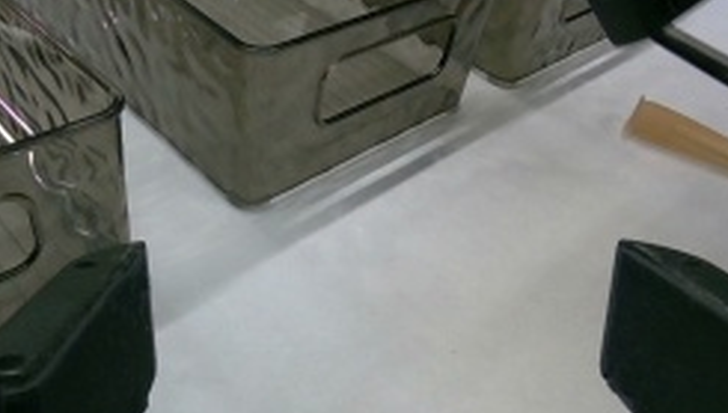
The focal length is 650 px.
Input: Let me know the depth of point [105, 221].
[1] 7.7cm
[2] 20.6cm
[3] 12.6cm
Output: 2
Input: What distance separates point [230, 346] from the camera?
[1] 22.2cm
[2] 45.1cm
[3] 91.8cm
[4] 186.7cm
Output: 1
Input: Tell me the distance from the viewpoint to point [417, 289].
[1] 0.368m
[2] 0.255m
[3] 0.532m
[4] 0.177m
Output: 2
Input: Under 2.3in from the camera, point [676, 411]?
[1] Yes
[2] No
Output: 2
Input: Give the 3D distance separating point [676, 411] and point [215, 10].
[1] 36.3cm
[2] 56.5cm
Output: 1
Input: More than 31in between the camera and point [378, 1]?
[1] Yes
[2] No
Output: 2
